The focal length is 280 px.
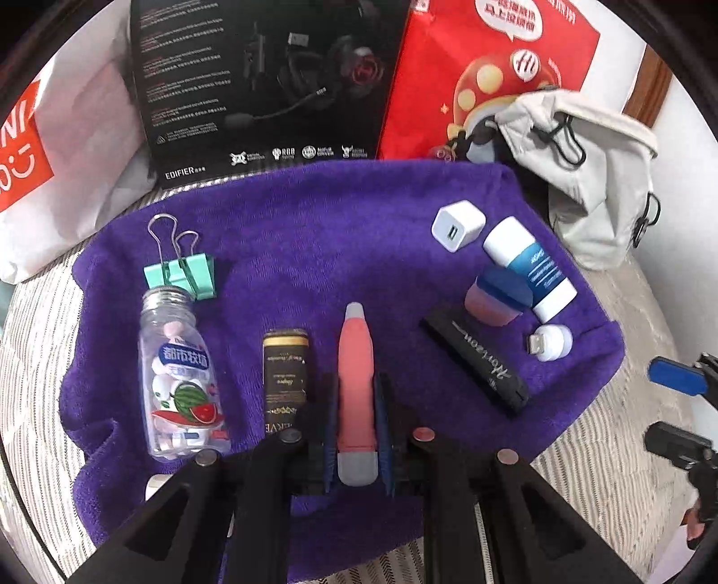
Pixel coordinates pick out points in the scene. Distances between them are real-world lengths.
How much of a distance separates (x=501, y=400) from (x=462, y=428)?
30 mm

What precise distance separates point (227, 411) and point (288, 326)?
0.06m

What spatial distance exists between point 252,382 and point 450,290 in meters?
0.13

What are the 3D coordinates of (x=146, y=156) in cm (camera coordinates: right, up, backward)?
(-18.4, 13.7, -16.2)

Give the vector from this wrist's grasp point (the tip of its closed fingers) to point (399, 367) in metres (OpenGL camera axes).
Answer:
(0.023, 0.005, -0.012)

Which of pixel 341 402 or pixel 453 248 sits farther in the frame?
pixel 453 248

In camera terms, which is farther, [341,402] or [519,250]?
[519,250]

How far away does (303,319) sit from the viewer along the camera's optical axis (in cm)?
14.8

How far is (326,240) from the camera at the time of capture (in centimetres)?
17.9

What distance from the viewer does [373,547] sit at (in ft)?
0.28

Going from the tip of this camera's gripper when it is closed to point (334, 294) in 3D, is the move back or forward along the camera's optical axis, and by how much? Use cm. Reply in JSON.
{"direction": "forward", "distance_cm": 2.9}

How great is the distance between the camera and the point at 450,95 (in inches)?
6.65

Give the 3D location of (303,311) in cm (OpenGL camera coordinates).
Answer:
(-2.8, 0.0, -15.1)

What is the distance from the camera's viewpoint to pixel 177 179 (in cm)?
19.2

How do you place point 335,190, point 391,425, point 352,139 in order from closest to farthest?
point 391,425, point 335,190, point 352,139

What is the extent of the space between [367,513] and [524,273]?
6.78 inches

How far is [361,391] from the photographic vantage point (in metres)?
0.12

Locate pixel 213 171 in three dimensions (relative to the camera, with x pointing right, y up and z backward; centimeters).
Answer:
(-12.7, 12.5, -20.0)

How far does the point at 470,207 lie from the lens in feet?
0.59

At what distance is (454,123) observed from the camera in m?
0.19

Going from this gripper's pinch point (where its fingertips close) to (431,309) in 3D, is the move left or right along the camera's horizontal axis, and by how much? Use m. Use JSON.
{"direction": "right", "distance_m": 0.047}

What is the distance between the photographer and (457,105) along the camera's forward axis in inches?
6.96

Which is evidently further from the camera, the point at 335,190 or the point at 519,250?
the point at 335,190

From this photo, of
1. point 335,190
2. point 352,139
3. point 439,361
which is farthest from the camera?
point 352,139

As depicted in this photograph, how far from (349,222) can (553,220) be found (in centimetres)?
22.8

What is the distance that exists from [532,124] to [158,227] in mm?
292

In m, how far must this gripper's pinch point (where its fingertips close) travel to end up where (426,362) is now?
0.04
